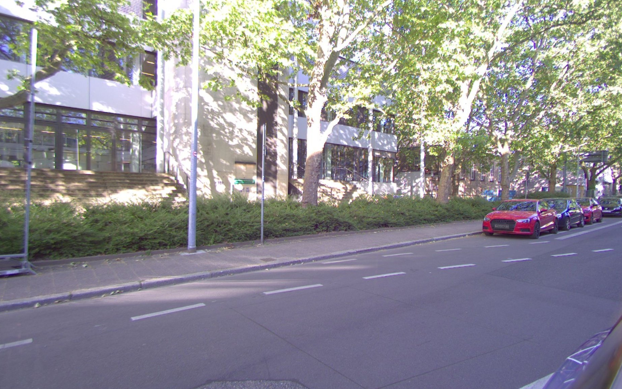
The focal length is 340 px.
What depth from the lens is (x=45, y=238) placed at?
6.40 metres

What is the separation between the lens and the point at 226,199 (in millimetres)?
10566

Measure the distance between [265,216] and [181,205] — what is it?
244 centimetres

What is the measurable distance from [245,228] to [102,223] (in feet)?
11.0

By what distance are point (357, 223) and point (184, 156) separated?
932 centimetres

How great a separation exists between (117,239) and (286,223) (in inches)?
176

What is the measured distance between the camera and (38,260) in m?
6.31

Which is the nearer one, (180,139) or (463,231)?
(463,231)

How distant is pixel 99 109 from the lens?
17.8 m

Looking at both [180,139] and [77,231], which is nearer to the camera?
[77,231]

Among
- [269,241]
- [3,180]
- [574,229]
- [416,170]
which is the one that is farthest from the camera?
[416,170]

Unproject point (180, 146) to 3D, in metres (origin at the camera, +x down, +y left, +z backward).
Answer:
(-2.30, 6.46, -16.48)

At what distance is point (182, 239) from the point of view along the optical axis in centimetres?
810

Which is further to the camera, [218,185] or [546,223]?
[218,185]

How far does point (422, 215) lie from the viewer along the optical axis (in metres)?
15.1

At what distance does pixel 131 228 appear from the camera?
741 centimetres

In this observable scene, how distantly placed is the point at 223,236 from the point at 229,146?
373 inches

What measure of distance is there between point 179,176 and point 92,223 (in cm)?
873

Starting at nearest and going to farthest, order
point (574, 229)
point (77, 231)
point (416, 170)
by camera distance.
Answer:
point (77, 231)
point (574, 229)
point (416, 170)

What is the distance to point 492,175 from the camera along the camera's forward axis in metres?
56.0

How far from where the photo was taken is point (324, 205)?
11.5 meters

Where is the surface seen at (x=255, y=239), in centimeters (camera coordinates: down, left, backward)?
(121, 154, -932)

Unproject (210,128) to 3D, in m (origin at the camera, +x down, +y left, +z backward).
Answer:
(-3.20, 5.05, -16.73)
